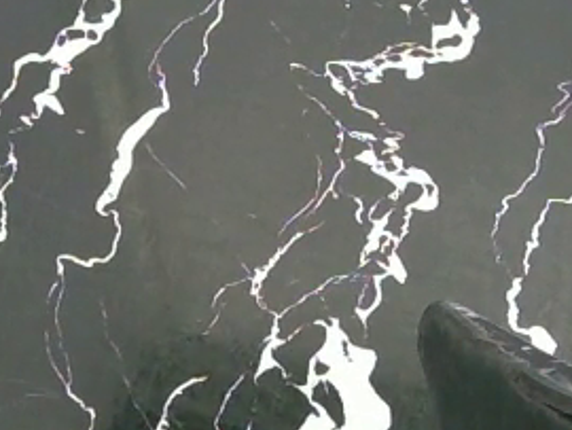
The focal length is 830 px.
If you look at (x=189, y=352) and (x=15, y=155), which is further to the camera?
(x=15, y=155)

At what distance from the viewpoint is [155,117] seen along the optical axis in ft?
0.955

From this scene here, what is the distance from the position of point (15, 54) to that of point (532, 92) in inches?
7.48

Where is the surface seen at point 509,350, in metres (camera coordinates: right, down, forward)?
(0.032, 0.020, 0.123)

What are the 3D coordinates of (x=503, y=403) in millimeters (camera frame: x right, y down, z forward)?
(30, 26, 117)

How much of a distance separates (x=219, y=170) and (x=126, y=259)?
4.5cm

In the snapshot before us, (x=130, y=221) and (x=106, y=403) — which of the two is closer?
(x=106, y=403)

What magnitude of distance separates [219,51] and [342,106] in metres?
0.052

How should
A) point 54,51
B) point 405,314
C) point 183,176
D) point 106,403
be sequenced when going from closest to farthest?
point 106,403
point 405,314
point 183,176
point 54,51

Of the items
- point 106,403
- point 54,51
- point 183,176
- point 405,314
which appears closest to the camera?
point 106,403

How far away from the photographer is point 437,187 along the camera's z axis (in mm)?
278

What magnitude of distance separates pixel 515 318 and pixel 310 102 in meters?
0.102

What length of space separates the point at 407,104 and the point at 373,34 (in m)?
0.036

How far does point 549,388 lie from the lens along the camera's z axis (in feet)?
0.350

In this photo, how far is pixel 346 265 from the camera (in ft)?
0.855

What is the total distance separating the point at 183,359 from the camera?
0.241 metres

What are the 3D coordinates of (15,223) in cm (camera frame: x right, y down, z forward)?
(-8.9, 0.3, 26.4)

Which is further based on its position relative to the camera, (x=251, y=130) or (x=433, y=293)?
(x=251, y=130)

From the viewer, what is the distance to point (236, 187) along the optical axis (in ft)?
0.903

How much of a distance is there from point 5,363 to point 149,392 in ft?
0.146

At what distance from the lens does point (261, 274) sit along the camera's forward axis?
0.845 feet

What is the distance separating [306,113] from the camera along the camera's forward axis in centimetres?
29.4

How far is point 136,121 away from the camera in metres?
0.289
